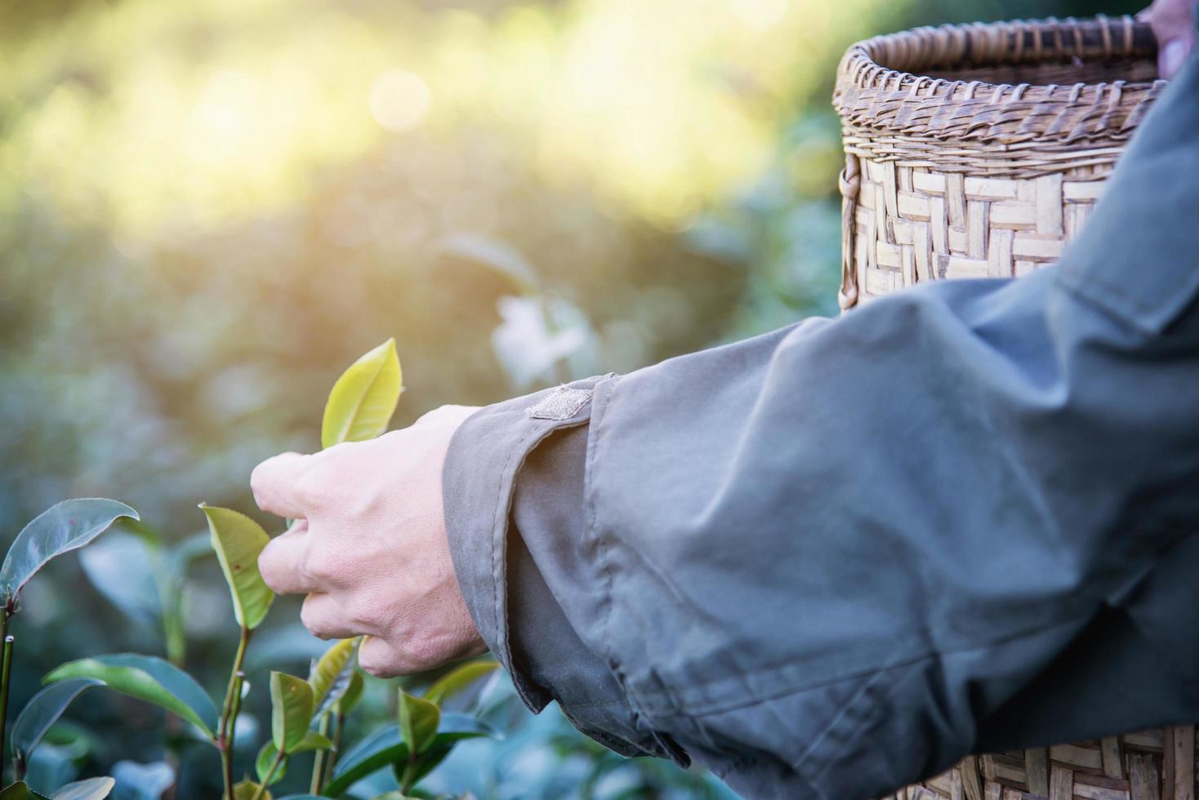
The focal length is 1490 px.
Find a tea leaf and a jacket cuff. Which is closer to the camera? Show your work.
Tea leaf: at (146, 684), depth ~ 66.3 cm
Jacket cuff: at (491, 507), depth ~ 55.9 cm
Compare the depths: 55.9 < 66.3
Answer: jacket cuff
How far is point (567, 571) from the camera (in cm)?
54.8
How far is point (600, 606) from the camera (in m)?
0.536
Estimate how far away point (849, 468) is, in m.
0.495
